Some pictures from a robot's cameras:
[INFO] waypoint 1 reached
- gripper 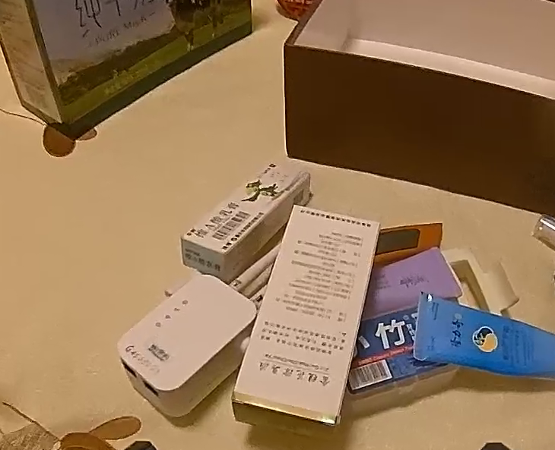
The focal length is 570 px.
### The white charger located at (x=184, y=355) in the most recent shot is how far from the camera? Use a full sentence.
The white charger located at (x=184, y=355) in the most recent shot appears at a camera distance of 336 millimeters.

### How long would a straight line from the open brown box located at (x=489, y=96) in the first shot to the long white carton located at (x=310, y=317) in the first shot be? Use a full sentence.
The vector from the open brown box located at (x=489, y=96) in the first shot to the long white carton located at (x=310, y=317) in the first shot has a length of 223 millimeters.

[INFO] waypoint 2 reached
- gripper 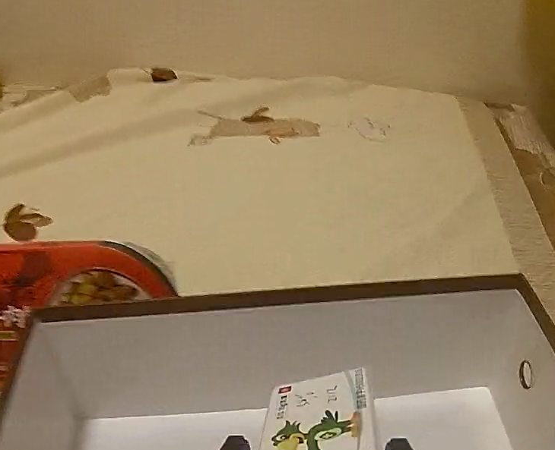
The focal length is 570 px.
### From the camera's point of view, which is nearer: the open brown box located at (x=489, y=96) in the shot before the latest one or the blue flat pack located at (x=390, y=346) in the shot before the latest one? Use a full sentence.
Between the open brown box located at (x=489, y=96) in the shot before the latest one and the blue flat pack located at (x=390, y=346) in the shot before the latest one, the one more in the foreground is the blue flat pack.

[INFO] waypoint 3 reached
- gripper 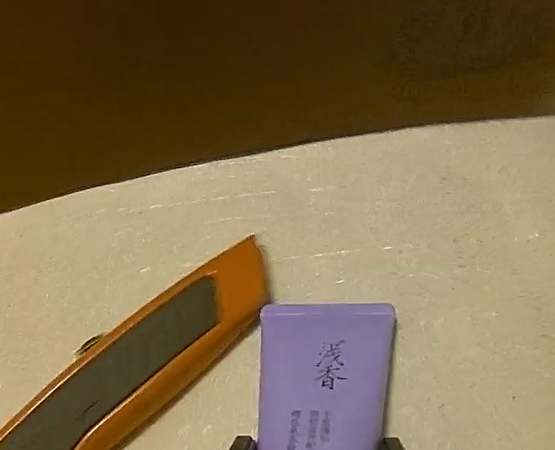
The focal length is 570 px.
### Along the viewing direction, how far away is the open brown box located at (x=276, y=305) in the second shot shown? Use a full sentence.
The camera is separated from the open brown box located at (x=276, y=305) in the second shot shown by 362 millimeters.

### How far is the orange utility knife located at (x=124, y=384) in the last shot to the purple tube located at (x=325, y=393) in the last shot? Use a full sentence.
distance from the orange utility knife located at (x=124, y=384) in the last shot to the purple tube located at (x=325, y=393) in the last shot is roughly 69 millimeters

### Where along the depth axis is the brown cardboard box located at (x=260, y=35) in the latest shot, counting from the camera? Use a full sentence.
The distance between the lens and the brown cardboard box located at (x=260, y=35) in the latest shot is 200 millimeters.

